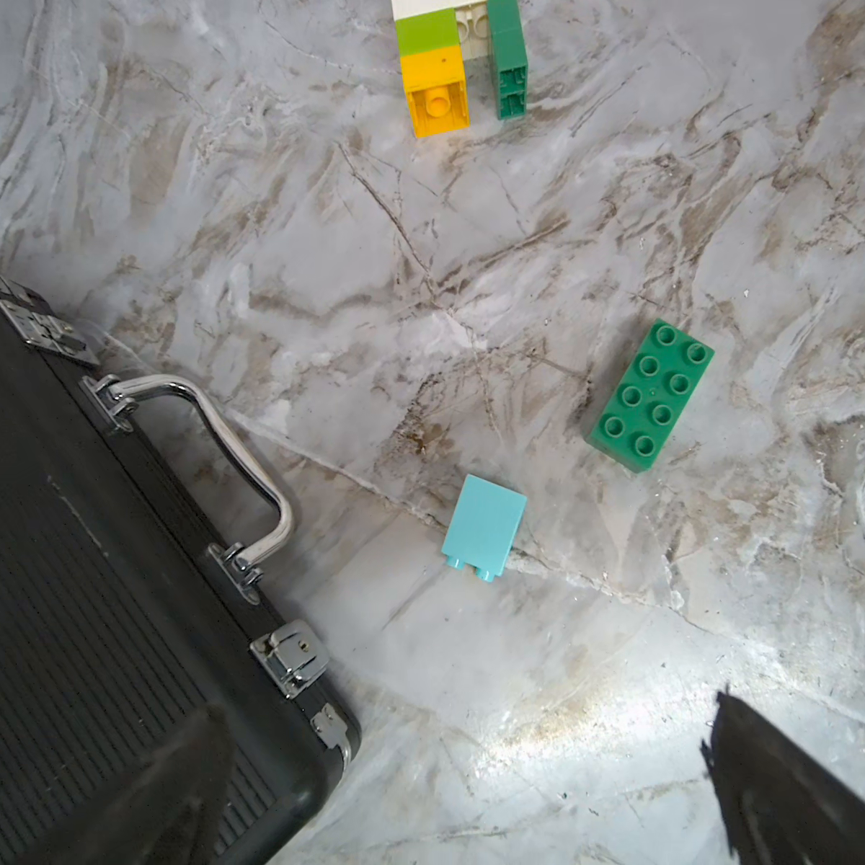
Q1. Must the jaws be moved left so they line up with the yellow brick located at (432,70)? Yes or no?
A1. Yes.

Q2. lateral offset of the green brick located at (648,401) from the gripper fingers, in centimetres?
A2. 8.6 cm right.

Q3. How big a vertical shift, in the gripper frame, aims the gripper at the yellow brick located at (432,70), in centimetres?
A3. 13.8 cm up.

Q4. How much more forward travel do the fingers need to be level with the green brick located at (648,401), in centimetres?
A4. 15.6 cm.

